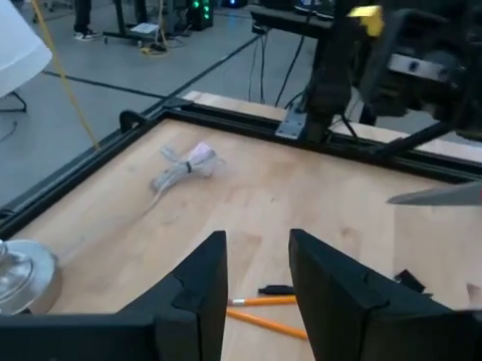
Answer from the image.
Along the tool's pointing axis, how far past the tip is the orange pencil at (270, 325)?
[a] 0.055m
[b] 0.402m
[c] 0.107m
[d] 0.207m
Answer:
d
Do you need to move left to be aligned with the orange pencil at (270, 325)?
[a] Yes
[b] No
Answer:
b
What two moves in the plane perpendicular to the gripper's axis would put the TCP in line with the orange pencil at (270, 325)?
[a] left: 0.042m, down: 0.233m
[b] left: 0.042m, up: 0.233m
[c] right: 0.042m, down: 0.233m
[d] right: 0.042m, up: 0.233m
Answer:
c
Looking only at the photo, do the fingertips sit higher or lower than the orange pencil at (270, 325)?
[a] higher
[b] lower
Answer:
a
